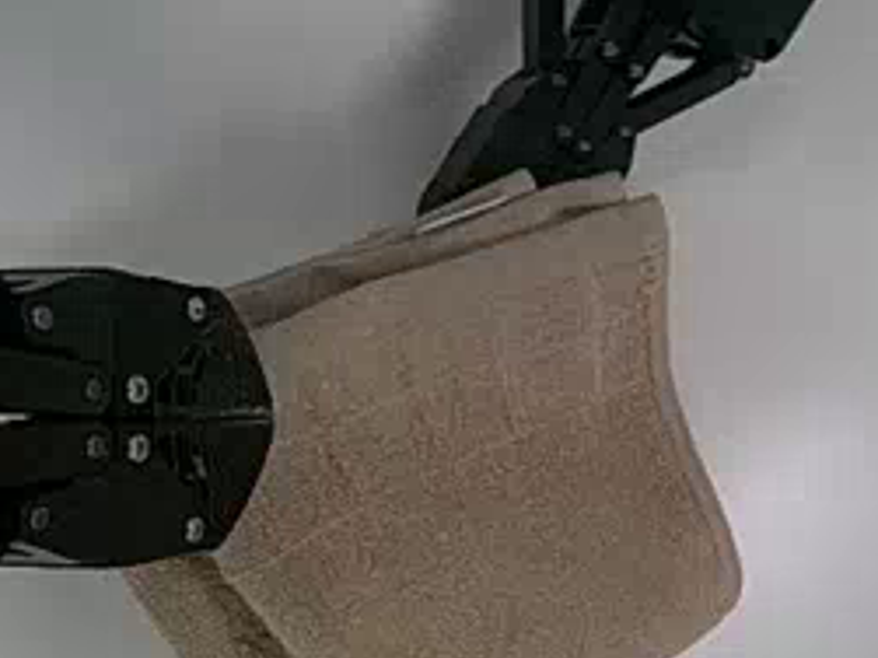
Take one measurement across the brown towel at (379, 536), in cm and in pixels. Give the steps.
Actual span ≈ 19.1 cm
Endpoints: (159, 626), (681, 415)
Apparent span = √((681 − 159)² + (626 − 415)²) = 563 px
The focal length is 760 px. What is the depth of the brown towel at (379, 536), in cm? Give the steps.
Depth = focal length × actual span ÷ apparent span = 760 × 19.1 ÷ 563 = 25.8 cm
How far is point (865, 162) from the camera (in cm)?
37.8
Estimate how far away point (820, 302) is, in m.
0.37
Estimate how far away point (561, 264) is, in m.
0.25
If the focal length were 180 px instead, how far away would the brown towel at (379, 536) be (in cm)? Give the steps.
Depth = focal length × actual span ÷ apparent span = 180 × 19.1 ÷ 563 = 6.1 cm
